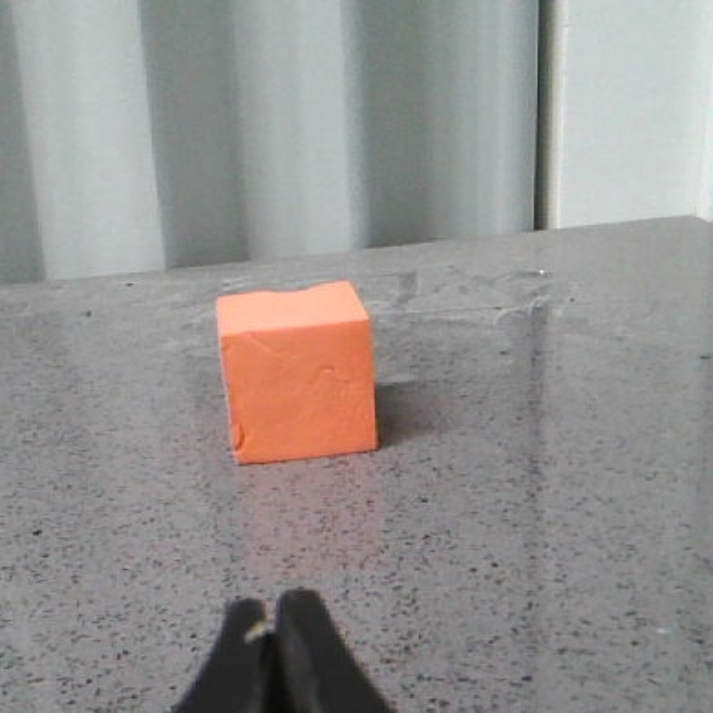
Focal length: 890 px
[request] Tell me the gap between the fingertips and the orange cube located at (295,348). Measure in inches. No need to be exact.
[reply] roughly 10 in
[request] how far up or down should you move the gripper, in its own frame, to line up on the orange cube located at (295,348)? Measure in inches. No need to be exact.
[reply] 1 in down
